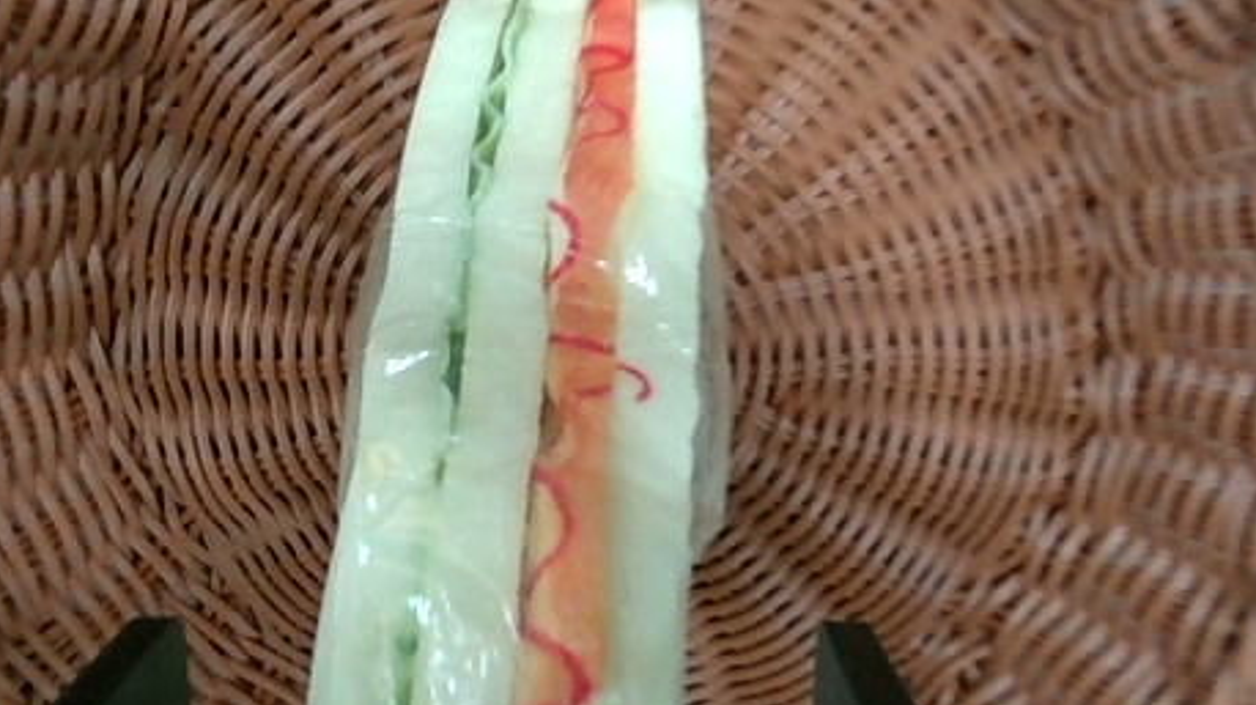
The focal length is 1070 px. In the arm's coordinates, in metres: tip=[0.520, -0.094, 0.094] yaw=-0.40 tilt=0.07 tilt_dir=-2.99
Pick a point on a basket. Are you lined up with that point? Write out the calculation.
Basket: at (1021, 174)
Where the gripper would land: (509, 637)
Error right in the image ≈ 0.100 m
Error up in the image ≈ 0.064 m
Image right, in the arm's axes = (cos(yaw), sin(yaw)) = (cos(-0.40), sin(-0.40)) = (0.921, -0.389)
Image up, in the arm's axes = (-sin(yaw), cos(yaw)) = (0.389, 0.921)
Move = error right × image right + error up × image up = 0.100 × (0.921, -0.389) + 0.064 × (0.389, 0.921) = (0.117, 0.020) m
Goal = tip + move = (0.520, -0.094) + (0.117, 0.020) = (0.637, -0.074) m
Distance to move = √(0.117² + 0.020²) = 0.119 m
Lined up (within 0.02 m)? 0.119 ≥ 0.02, so no
